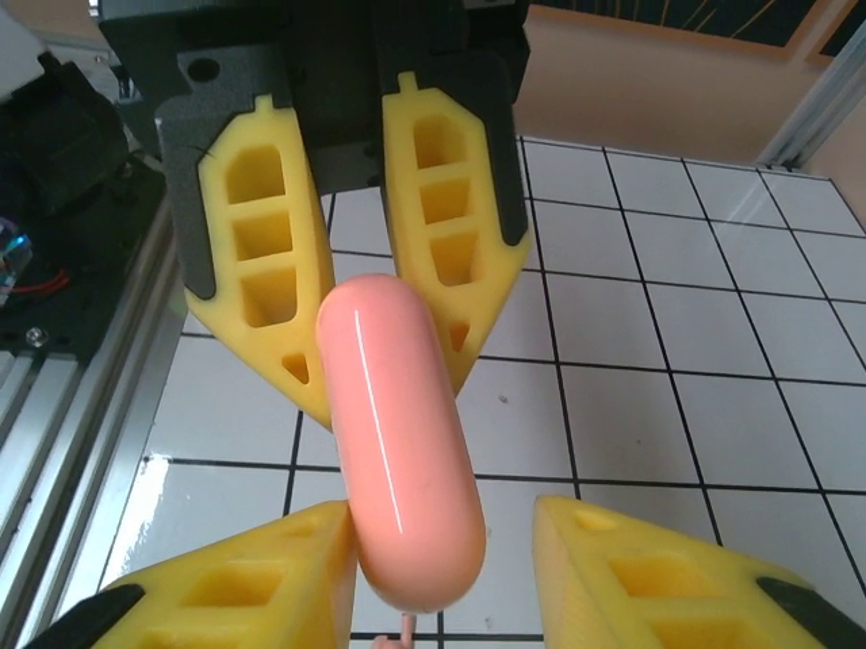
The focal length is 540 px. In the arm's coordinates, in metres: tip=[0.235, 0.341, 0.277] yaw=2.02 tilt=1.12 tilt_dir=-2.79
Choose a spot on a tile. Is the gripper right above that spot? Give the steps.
Tile: pixel (624, 415)
Spot straight below the gripper: (444, 527)
Error right in the picture ~ 0.201 m
Error up in the picture ~ 0.173 m
Picture right, in the arm's axes = (cos(yaw), sin(yaw)) = (cos(2.02), sin(2.02)) = (-0.434, 0.901)
Picture up, in the arm's axes = (-sin(yaw), cos(yaw)) = (-0.901, -0.434)
Move = error right * picture right + error up * picture up = 0.201 * (-0.434, 0.901) + 0.173 * (-0.901, -0.434) = (-0.243, 0.106) m
New position = tip + move = (0.235, 0.341) + (-0.243, 0.106) = (-0.008, 0.447) m
Distance to move = sqrt((-0.243)**2 + 0.106**2) = 0.265 m
Lined up (within 0.02 m)? 0.265 >= 0.02, so no
